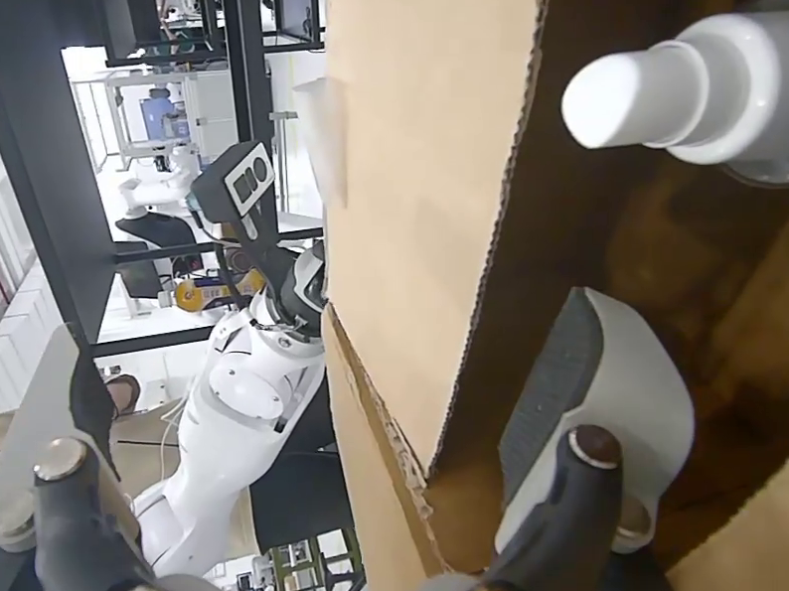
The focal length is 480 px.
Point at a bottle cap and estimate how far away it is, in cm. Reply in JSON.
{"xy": [638, 95], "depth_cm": 7.4}
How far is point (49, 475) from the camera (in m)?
0.07
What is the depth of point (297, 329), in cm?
37.2
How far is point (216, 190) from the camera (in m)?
0.33
